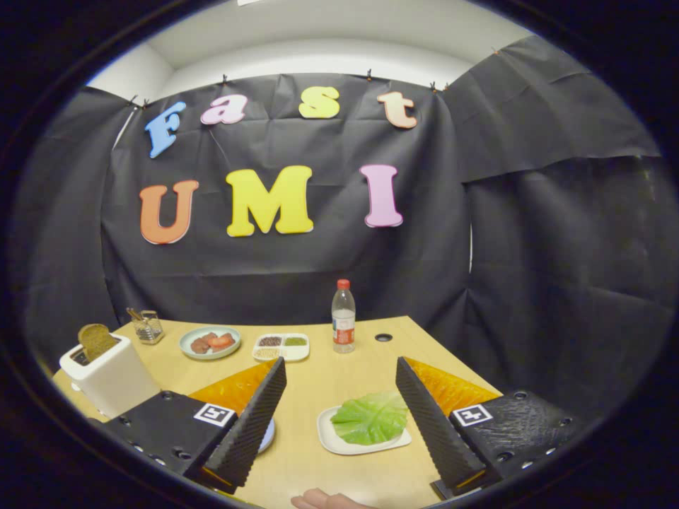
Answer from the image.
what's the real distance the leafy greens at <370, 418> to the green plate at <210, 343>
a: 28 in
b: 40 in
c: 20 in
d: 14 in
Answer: c
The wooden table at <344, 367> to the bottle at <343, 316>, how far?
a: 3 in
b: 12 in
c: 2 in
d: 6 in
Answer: d
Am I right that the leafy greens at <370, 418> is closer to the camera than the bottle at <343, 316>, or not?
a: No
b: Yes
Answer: b
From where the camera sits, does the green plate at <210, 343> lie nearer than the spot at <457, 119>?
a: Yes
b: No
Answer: a
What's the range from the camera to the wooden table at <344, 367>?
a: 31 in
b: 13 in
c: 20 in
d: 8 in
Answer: c
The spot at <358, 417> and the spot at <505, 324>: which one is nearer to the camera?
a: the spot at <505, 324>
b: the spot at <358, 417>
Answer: b
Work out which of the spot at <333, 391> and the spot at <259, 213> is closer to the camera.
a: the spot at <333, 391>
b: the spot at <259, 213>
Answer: a
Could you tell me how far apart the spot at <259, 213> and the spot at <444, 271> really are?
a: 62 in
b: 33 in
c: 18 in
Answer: b
